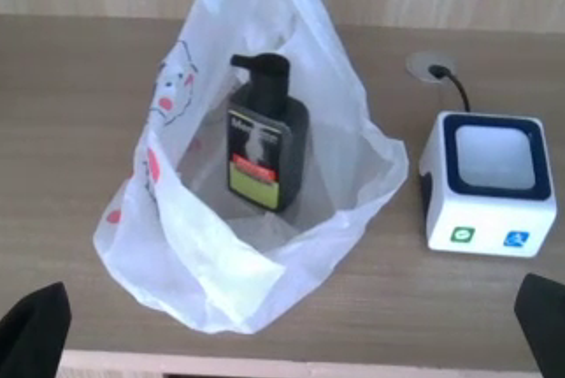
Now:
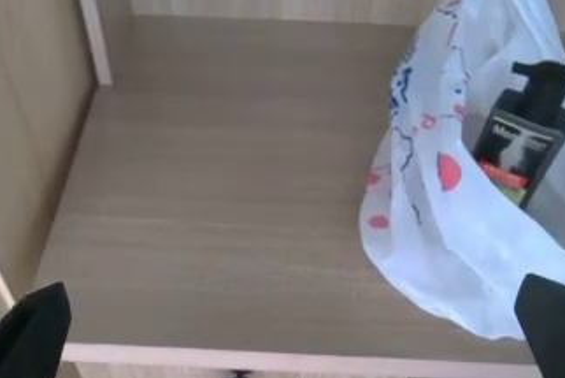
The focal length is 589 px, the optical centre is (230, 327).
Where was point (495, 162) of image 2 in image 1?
[244, 155]
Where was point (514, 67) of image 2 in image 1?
[234, 60]
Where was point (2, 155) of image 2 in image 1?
out of view
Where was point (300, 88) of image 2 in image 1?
[106, 86]
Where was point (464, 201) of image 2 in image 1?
[164, 196]
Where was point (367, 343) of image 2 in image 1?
[94, 337]
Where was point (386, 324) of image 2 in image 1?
[119, 318]
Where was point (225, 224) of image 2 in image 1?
out of view
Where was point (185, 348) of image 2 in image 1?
out of view
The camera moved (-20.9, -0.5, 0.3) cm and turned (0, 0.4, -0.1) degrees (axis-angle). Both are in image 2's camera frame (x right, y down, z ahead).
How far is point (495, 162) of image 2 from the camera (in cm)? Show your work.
Same point in image 1: (244, 155)
Lens distortion: small
Without the rotation = (244, 155) rotated by (0, -0.4, 0.1) degrees = (240, 155)
Shift in x = 240 - 495 = -255 px
Pixels from centre = 240 - 230 = 10 px
Depth = (focal length * move right - pixels from centre * move ahead) / shift = (589 * (-20.9) - 10 * 0.3) / (-255) = (-12310.1 - 3) / (-255) = -12313.1 / (-255) = 48.3 cm
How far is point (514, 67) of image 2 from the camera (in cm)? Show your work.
Same point in image 1: (234, 60)
Lens distortion: small
Without the rotation = (234, 60) rotated by (0, -0.4, 0.1) degrees = (230, 60)
Shift in x = 230 - 514 = -284 px
Pixels from centre = 230 - 230 = 0 px
Depth = (focal length * move right - pixels from centre * move ahead) / shift = (589 * (-20.9) - 0 * 0.3) / (-284) = (-12310.1 - 0) / (-284) = -12310.1 / (-284) = 43.3 cm
